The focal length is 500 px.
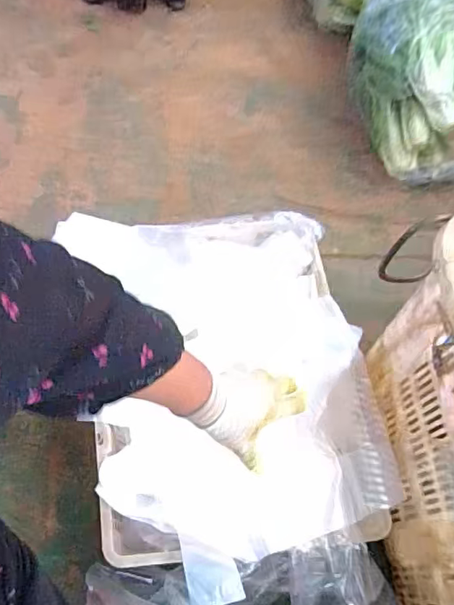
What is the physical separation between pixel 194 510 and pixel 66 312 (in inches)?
15.07

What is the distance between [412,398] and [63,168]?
0.79m

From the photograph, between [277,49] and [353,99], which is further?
[277,49]

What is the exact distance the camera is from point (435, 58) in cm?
99.6

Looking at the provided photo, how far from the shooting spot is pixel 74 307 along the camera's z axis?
31.0 centimetres

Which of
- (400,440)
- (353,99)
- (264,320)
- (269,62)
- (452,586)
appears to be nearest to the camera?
(452,586)

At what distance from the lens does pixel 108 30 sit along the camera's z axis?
1.27 m

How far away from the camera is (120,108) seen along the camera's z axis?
3.749ft

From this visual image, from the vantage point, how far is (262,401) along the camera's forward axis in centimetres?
53.7

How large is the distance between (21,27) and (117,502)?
1.18m

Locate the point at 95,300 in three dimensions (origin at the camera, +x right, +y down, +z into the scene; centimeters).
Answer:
(-9.2, 0.1, 33.7)

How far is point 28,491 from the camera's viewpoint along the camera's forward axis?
70.8cm

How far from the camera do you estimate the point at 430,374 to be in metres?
0.63

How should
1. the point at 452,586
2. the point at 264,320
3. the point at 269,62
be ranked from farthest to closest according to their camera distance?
1. the point at 269,62
2. the point at 264,320
3. the point at 452,586

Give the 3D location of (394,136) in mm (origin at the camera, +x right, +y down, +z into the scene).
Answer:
(311, -307, 1091)

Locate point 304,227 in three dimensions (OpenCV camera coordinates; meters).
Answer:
(0.109, -0.104, 0.809)

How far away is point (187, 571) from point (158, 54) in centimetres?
113.9

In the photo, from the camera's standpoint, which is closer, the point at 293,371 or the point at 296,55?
the point at 293,371

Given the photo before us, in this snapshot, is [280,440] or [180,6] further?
[180,6]

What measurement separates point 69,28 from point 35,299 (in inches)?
47.27

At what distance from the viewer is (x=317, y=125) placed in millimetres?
1222

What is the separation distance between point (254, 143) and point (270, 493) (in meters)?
0.81

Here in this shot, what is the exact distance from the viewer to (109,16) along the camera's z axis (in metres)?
1.30
